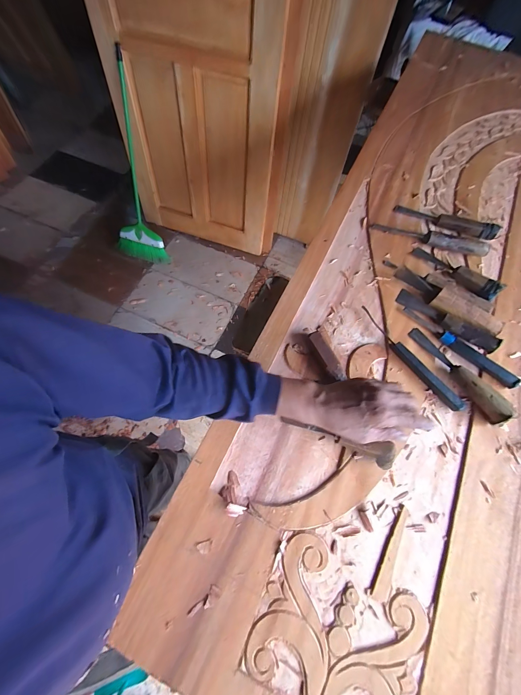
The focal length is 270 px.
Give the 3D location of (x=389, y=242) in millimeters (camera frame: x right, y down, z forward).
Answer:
(290, -236, 615)

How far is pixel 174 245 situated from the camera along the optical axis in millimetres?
1699

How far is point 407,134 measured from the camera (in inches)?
29.70

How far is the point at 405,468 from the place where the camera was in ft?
1.480

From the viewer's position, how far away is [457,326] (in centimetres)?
51.7

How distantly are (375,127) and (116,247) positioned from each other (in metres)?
1.475

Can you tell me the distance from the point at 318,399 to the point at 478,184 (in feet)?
2.451

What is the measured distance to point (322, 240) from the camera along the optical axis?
0.617 m

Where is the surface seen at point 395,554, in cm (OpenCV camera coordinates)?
(20.1, 30.7, 40.6)

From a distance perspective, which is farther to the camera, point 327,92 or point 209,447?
point 327,92

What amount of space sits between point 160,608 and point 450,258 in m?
0.825

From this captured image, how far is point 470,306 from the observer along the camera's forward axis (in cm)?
52.5

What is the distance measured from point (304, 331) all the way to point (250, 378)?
19.5cm

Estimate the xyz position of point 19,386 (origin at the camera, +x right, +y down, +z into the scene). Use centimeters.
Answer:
(-16.3, 2.6, 18.5)

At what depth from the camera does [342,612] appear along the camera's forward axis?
0.378 m

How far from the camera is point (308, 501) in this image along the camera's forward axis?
42.5 centimetres

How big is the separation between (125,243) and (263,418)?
1575 millimetres

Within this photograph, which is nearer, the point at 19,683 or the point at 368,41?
the point at 19,683

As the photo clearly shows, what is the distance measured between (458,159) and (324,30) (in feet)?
2.260

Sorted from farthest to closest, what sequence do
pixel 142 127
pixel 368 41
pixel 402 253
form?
1. pixel 142 127
2. pixel 368 41
3. pixel 402 253

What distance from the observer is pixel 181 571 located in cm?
38.8

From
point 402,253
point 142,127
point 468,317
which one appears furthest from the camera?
point 142,127

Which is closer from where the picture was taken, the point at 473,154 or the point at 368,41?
the point at 473,154
